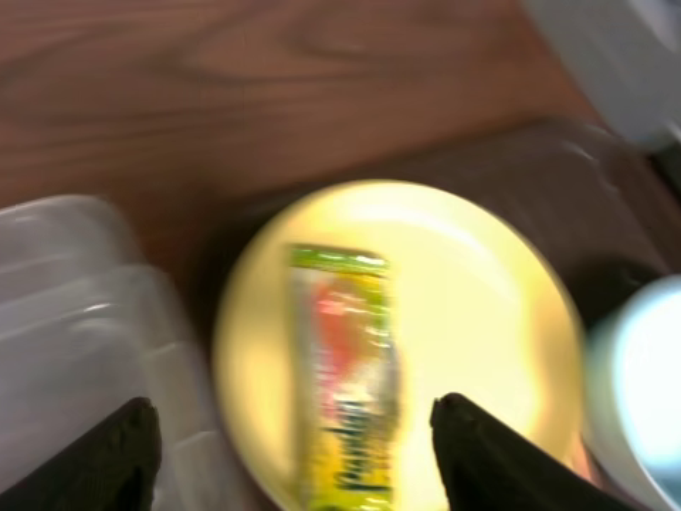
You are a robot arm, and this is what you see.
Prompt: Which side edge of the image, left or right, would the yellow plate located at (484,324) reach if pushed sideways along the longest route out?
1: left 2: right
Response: 1

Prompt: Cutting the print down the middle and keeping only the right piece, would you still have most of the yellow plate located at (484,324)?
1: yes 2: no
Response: 1

